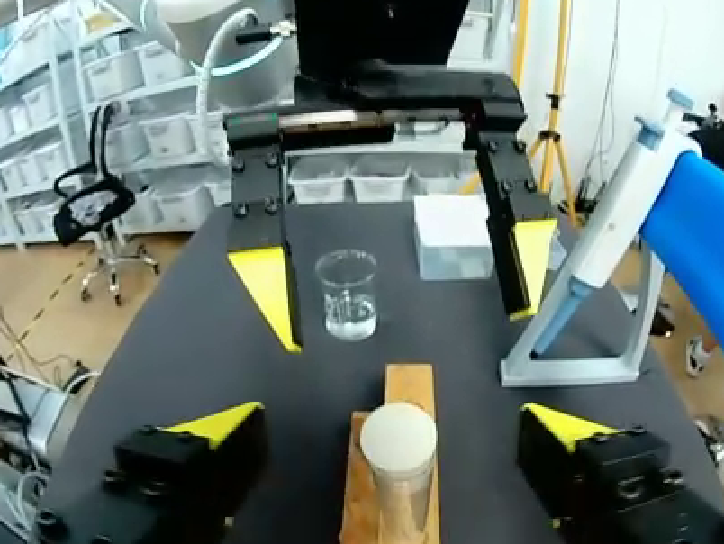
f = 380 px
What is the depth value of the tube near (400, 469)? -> Looks like 91 millimetres.
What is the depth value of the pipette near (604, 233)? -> Looks like 208 millimetres.
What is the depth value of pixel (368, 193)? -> Looks like 1990 millimetres.
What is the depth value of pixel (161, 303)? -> Looks like 495 millimetres.
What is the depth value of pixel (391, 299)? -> Looks like 481 millimetres.
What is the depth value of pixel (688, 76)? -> Looks like 1666 millimetres.
